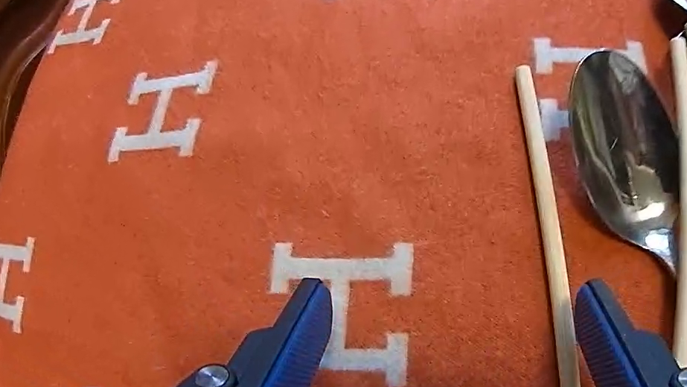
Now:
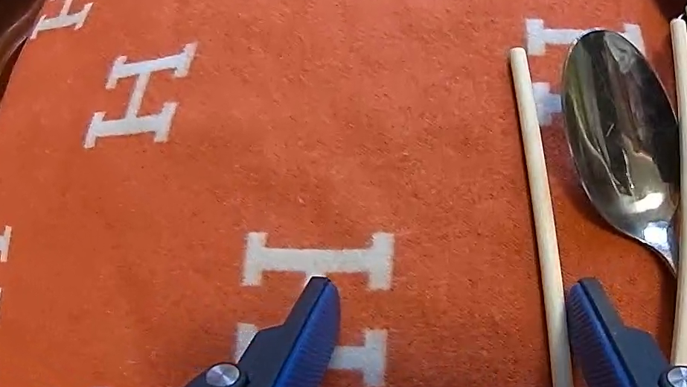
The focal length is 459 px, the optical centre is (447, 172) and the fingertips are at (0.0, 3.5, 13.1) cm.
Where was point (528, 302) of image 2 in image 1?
[537, 305]
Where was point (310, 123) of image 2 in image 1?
[331, 139]
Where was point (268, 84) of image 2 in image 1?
[288, 101]
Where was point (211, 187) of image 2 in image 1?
[236, 200]
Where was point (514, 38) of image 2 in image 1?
[523, 57]
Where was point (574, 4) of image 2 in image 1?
[578, 23]
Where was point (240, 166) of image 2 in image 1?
[263, 180]
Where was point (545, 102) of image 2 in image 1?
[553, 118]
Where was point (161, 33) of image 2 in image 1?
[180, 51]
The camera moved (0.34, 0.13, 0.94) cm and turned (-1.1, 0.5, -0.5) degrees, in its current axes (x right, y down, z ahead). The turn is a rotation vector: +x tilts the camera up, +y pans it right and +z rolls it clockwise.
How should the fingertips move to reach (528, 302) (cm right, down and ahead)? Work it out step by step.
In image 1: (537, 305)
Lens distortion: small
Without the rotation = (537, 305) rotated by (1.1, -0.5, 0.5) degrees = (531, 296)
Disparity in y = 296 - 302 = -6 px, too small to triangulate
Depth ≈ 12.4 cm
Right of the camera ≈ 2.3 cm
Down from the camera ≈ 3.7 cm
From the fingertips = (right, down, depth) - fingertips = (2.3, 3.7, 12.4) - (0.0, 3.5, 13.1) = (2.3, 0.2, -0.7) cm
Between the fingers? maybe
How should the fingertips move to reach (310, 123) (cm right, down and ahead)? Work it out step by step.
In image 1: (331, 139)
Lens distortion: too large to triangulate
Depth ≈ 14.5 cm
Right of the camera ≈ -4.5 cm
Down from the camera ≈ -1.6 cm
From the fingertips = (right, down, depth) - fingertips = (-4.5, -1.6, 14.5) - (0.0, 3.5, 13.1) = (-4.5, -5.1, 1.4) cm
Between the fingers? no
